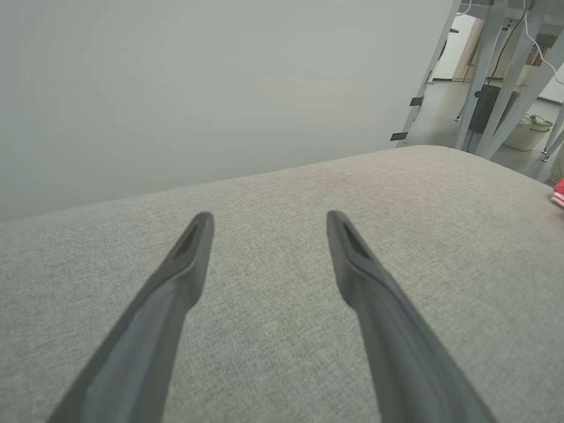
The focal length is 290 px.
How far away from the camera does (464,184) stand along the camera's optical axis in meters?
0.373

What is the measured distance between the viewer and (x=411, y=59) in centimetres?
64.7

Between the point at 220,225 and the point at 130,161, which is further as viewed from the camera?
the point at 130,161

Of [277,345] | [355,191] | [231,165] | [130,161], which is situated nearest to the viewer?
[277,345]

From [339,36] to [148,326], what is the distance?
0.582m

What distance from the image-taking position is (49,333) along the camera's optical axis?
128 mm

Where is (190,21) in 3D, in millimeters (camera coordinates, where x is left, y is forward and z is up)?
(125, 371, 262)

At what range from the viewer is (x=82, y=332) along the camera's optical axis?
132mm

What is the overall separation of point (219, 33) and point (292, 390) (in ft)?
1.462

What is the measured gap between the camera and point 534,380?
0.157 meters

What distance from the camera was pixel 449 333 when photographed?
0.172 meters

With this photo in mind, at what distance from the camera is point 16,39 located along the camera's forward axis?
11.14 inches

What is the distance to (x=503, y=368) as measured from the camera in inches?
6.27

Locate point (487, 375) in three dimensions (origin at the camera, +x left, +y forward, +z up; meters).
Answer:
(-0.107, 0.155, -0.085)

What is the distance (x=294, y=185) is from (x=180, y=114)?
253mm

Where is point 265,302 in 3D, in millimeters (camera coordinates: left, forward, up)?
(9, 166, -52)

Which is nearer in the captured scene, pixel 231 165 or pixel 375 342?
pixel 375 342

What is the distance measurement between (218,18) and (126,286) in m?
0.393

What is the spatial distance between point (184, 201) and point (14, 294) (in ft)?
0.441

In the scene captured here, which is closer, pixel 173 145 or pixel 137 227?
pixel 137 227

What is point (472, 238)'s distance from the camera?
26.3 centimetres

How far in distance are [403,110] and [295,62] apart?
1.217 ft

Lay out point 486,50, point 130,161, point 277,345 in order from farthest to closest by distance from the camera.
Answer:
1. point 486,50
2. point 130,161
3. point 277,345
